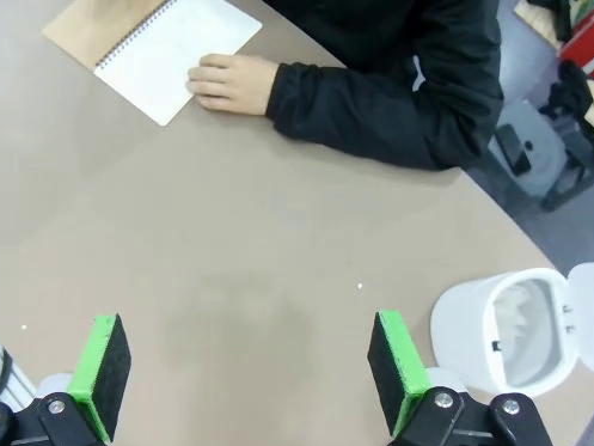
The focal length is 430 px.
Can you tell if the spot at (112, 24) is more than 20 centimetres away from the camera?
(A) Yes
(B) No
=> (A) Yes
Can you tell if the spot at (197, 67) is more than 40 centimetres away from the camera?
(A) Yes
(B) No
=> (A) Yes
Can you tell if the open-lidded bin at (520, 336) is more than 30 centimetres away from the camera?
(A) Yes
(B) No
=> (A) Yes
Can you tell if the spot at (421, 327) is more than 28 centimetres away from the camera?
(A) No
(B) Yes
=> (B) Yes
